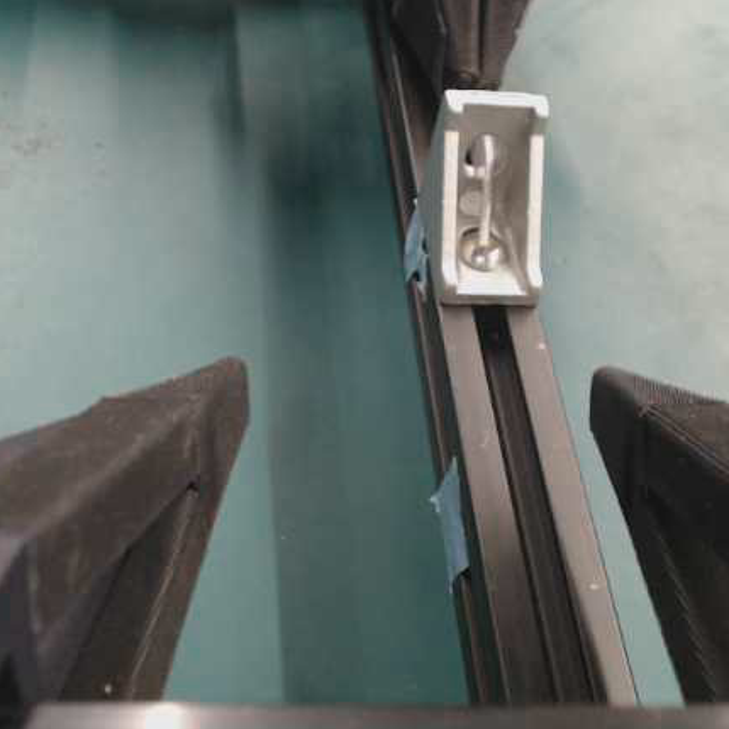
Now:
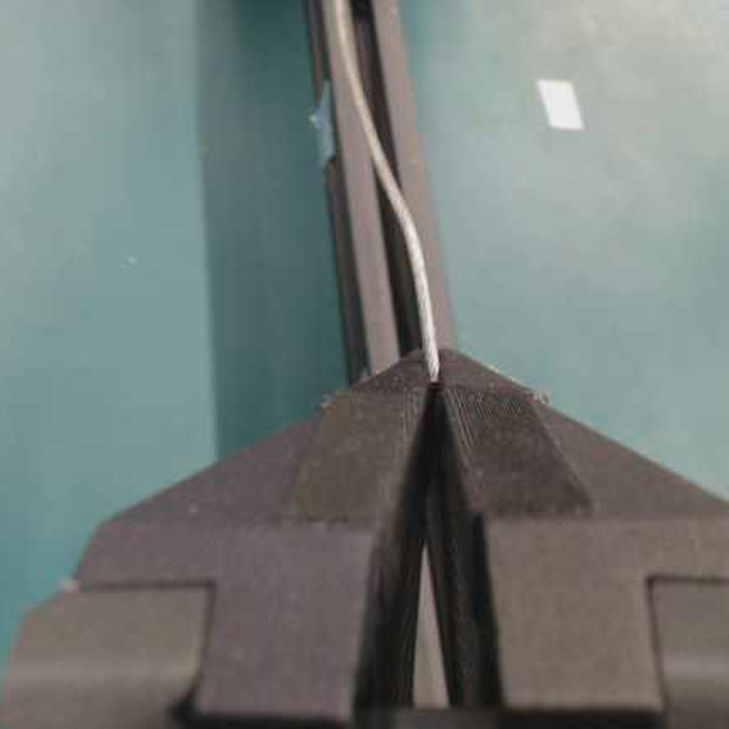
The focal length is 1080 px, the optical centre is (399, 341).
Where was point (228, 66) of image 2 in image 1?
[310, 413]
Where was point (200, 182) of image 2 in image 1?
[271, 592]
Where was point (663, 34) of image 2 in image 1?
out of view
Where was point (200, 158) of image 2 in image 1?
[272, 554]
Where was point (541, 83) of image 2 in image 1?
out of view
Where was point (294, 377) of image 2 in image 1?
out of view
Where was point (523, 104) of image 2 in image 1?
hidden
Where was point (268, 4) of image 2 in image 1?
[362, 322]
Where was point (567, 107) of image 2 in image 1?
out of view
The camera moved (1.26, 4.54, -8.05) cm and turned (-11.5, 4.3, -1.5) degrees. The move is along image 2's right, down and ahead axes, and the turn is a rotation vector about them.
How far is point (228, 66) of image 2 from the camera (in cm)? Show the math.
Match in image 1: (310, 413)
Lens distortion: small
Without the rotation = (310, 413) rotated by (11.5, -4.3, 1.5) degrees = (228, 191)
Shift in y = 191 - 66 = 125 px
Pixels from centre = 191 - 341 = -150 px
Depth = (focal length * move down - pixels from centre * move ahead) / shift = (1080 * 4.54 - (-150) * (-8.05)) / 125 = (4903.2 - 1207.5) / 125 = 3695.7 / 125 = 29.6 cm
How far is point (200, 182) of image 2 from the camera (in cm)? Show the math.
Match in image 1: (271, 592)
Lens distortion: small
Without the rotation = (271, 592) rotated by (11.5, -4.3, 1.5) degrees = (188, 368)
Shift in y = 368 - 182 = 186 px
Pixels from centre = 368 - 341 = 27 px
Depth = (focal length * move down - pixels from centre * move ahead) / shift = (1080 * 4.54 - 27 * (-8.05)) / 186 = (4903.2 - (-217.35)) / 186 = 5120.55 / 186 = 27.5 cm
